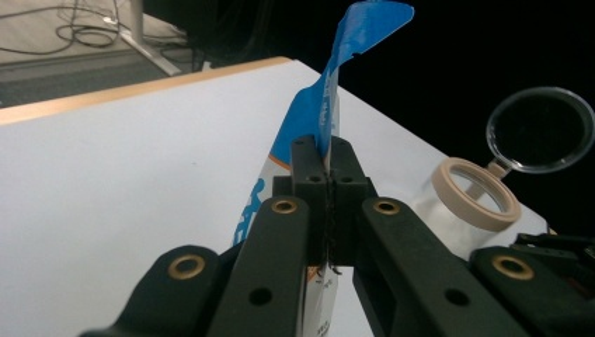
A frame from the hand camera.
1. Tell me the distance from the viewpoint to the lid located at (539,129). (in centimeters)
29.6 cm.
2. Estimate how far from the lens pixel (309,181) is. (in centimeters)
8.6 cm.
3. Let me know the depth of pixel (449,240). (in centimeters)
28.5 cm.
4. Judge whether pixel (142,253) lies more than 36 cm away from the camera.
No.
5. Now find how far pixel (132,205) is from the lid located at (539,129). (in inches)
15.2 in.
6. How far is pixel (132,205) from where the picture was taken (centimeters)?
25.8 cm.
